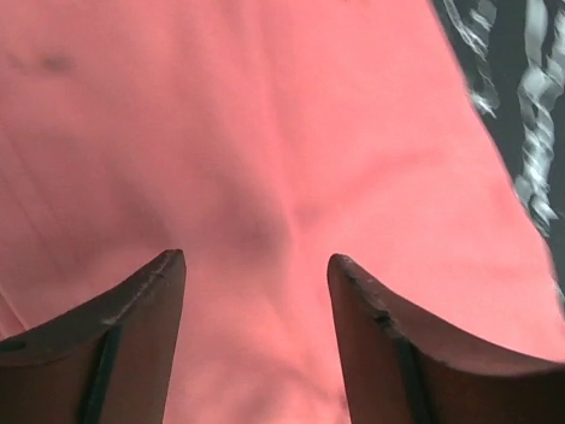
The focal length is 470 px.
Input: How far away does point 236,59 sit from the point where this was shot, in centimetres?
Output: around 15.9 centimetres
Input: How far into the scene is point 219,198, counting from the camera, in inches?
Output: around 6.6 inches
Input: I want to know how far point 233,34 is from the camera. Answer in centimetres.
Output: around 15.7 centimetres
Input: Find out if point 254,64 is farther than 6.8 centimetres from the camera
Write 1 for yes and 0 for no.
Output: 1
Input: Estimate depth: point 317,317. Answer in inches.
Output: around 7.7 inches
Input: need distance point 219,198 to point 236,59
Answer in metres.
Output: around 0.048 metres
